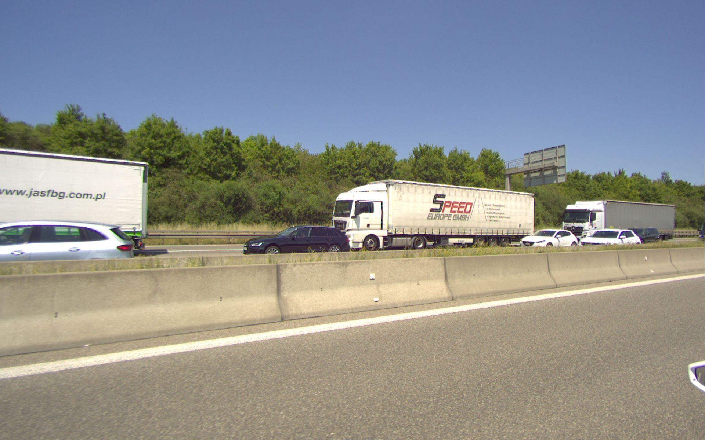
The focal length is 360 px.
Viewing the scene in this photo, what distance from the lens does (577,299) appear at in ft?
23.9

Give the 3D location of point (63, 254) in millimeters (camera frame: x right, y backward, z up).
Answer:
(-6355, -7872, -663)

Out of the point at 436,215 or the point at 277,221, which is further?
the point at 277,221

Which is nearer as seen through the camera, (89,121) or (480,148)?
(89,121)

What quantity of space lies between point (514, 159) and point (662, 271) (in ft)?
95.8

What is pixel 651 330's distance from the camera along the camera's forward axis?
528cm

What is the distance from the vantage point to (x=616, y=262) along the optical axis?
35.9 ft

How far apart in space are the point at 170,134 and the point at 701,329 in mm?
41521

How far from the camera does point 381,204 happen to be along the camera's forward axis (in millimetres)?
21242

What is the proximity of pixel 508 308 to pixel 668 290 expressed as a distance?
5.06 m

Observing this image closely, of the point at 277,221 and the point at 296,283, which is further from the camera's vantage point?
the point at 277,221

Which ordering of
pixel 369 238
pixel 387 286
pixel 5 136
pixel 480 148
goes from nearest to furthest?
pixel 387 286, pixel 369 238, pixel 5 136, pixel 480 148

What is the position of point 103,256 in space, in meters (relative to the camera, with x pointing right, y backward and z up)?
(-5.74, -8.24, -0.75)

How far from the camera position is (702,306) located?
22.4ft

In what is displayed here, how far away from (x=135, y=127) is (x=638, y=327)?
43.5 m

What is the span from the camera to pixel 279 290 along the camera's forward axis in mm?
5572

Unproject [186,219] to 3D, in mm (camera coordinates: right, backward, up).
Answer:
(-15015, -32186, 253)

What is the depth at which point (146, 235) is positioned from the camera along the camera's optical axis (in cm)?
883

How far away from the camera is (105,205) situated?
14.6m

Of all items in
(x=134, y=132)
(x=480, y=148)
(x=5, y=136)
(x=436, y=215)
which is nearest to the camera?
(x=436, y=215)

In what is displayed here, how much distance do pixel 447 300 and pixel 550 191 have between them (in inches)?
2459

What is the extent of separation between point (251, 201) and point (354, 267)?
30.8 meters

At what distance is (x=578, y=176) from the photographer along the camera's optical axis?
72070mm
